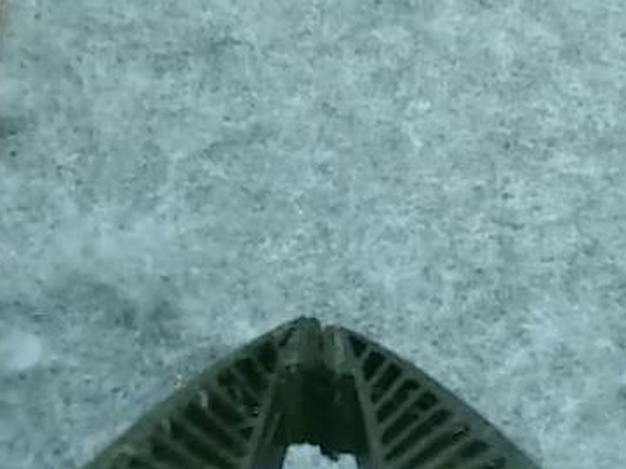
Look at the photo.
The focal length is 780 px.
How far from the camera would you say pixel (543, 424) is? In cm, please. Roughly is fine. approx. 15 cm
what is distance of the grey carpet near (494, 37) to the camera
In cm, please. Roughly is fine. approx. 17 cm
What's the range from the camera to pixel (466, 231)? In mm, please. approx. 157 mm
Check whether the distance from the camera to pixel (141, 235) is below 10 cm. no
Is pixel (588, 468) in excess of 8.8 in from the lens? no
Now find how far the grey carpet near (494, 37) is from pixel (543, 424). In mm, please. approx. 82 mm
